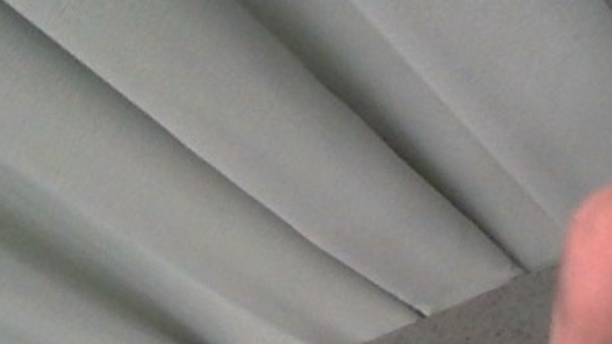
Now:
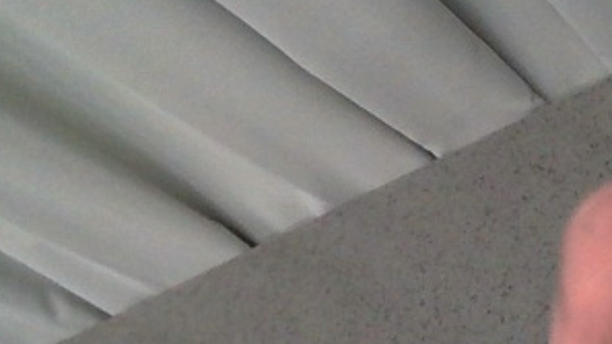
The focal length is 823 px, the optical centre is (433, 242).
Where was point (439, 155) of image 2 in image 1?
[428, 314]
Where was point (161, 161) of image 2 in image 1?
[168, 310]
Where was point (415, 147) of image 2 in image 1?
[405, 306]
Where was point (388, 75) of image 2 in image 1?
[385, 248]
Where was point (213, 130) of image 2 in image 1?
[222, 288]
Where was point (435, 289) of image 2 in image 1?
out of view
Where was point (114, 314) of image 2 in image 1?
out of view
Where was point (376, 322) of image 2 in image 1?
out of view
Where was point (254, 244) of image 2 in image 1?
out of view
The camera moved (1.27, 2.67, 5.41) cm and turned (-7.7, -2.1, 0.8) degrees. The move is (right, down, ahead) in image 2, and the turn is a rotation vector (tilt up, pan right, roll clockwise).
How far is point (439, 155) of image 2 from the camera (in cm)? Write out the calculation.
Match in image 1: (428, 314)
Lens distortion: small
With the camera's turn undone = (428, 314) rotated by (7.7, 2.1, -0.8) degrees = (458, 203)
Parallax in y = 203 - 155 = 48 px
Pixels from centre = 203 - 242 = -39 px
Depth = (focal length · move down - pixels from centre · move ahead) / parallax = (823 · 2.67 - (-39) · 5.41) / 48 = (2197.41 - (-210.99)) / 48 = 2408.4 / 48 = 50.2 cm
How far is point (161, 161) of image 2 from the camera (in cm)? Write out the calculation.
Match in image 1: (168, 310)
Lens distortion: small
With the camera's turn undone = (168, 310) rotated by (7.7, 2.1, -0.8) degrees = (202, 202)
Parallax in x = 202 - 161 = 41 px
Pixels from centre = 202 - 433 = -231 px
Depth = (focal length · move right - pixels from centre · move ahead) / parallax = (823 · 1.27 - (-231) · 5.41) / 41 = (1045.21 - (-1249.71)) / 41 = 2294.92 / 41 = 56.0 cm
